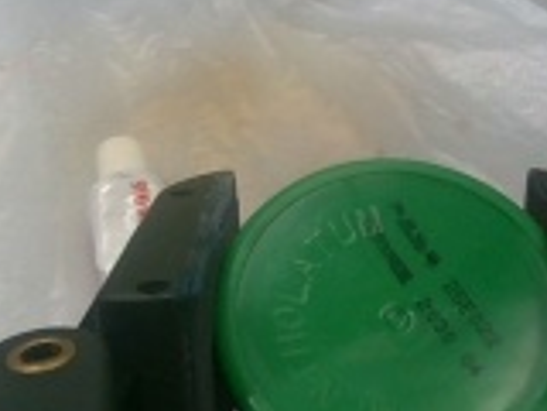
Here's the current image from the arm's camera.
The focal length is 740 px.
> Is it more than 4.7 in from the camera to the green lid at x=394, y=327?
No
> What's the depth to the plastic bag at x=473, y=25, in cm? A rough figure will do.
About 28 cm
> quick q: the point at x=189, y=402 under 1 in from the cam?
No
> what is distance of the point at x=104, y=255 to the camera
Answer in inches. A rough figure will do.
About 7 in
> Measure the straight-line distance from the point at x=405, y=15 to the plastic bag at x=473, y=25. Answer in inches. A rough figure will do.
About 1 in
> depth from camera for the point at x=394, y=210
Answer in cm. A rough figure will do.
About 8 cm
